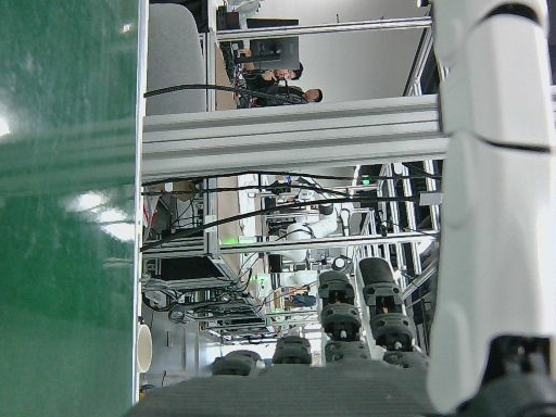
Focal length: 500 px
| depth at the spot at pixel 425,121 (centimetres) | 50 |
| farther one between the spot at pixel 168,17 and the spot at pixel 456,321 | spot at pixel 168,17 |
| depth of the spot at pixel 53,267 (centimetres) | 23 |
